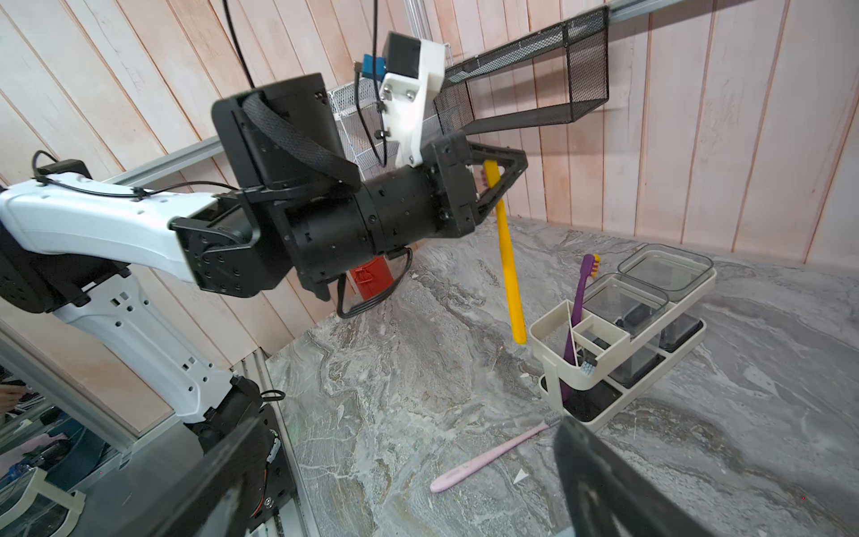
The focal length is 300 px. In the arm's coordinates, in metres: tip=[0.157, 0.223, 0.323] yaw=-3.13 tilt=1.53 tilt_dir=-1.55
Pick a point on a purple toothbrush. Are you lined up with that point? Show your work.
Purple toothbrush: at (579, 297)
Going straight down, the gripper lands: below the image
Offset right in the image ≈ 0.149 m
Offset up in the image ≈ 0.244 m
Image right, in the arm's axes = (cos(yaw), sin(yaw)) = (cos(-3.13), sin(-3.13)) = (-1.000, -0.012)
Image up, in the arm's axes = (-sin(yaw), cos(yaw)) = (0.012, -1.000)
Move = offset right × image right + offset up × image up = 0.149 × (-1.000, -0.012) + 0.244 × (0.012, -1.000) = (-0.146, -0.246) m
New position = tip + move = (0.157, 0.223) + (-0.146, -0.246) = (0.011, -0.023) m
Distance to move = √((-0.146)² + (-0.246)²) = 0.286 m
Lined up (within 0.02 m)? 0.286 ≥ 0.02, so no
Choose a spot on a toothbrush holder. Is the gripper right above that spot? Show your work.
Toothbrush holder: at (544, 338)
Going straight down, the gripper lands: below the image
Offset right in the image ≈ 0.097 m
Offset up in the image ≈ 0.233 m
Image right, in the arm's axes = (cos(yaw), sin(yaw)) = (cos(-3.13), sin(-3.13)) = (-1.000, -0.012)
Image up, in the arm's axes = (-sin(yaw), cos(yaw)) = (0.012, -1.000)
Move = offset right × image right + offset up × image up = 0.097 × (-1.000, -0.012) + 0.233 × (0.012, -1.000) = (-0.094, -0.234) m
New position = tip + move = (0.157, 0.223) + (-0.094, -0.234) = (0.063, -0.011) m
Distance to move = √((-0.094)² + (-0.234)²) = 0.252 m
Lined up (within 0.02 m)? 0.252 ≥ 0.02, so no
